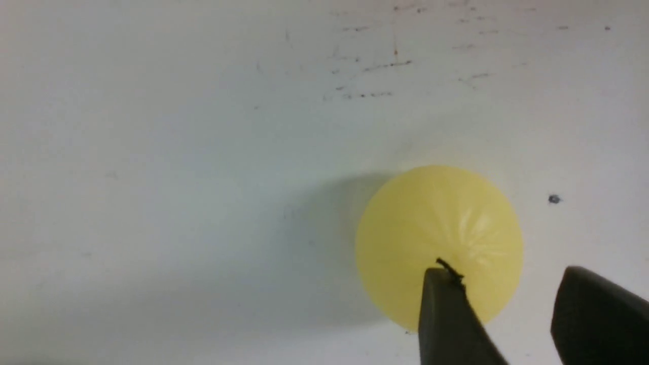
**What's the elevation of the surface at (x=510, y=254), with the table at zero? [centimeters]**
approximately 3.2 cm

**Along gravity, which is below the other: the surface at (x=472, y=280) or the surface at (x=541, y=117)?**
the surface at (x=541, y=117)

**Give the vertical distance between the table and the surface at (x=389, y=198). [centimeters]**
approximately 2.2 cm

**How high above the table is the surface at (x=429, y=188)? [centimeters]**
approximately 2.7 cm

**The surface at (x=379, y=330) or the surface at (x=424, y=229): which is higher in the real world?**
the surface at (x=424, y=229)

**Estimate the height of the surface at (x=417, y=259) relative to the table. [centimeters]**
approximately 3.6 cm

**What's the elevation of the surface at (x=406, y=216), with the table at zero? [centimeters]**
approximately 3.0 cm

